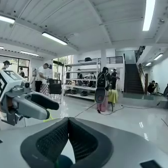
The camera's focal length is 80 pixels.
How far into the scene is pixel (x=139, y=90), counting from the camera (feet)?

17.1

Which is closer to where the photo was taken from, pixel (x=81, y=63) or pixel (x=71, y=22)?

pixel (x=71, y=22)

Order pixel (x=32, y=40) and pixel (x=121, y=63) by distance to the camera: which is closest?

pixel (x=32, y=40)

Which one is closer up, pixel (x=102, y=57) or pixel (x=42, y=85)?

pixel (x=42, y=85)

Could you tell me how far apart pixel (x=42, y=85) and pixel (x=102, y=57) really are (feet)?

10.6

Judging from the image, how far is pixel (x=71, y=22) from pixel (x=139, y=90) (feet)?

19.7

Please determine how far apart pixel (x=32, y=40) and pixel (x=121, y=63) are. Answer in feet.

22.2

